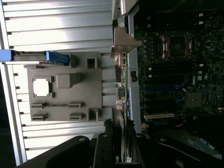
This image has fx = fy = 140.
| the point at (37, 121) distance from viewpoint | 0.429 m |
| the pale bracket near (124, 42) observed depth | 0.125 m |
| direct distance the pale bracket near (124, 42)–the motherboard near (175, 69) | 0.321 m |
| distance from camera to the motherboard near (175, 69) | 0.396 m |
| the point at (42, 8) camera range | 0.390 m |
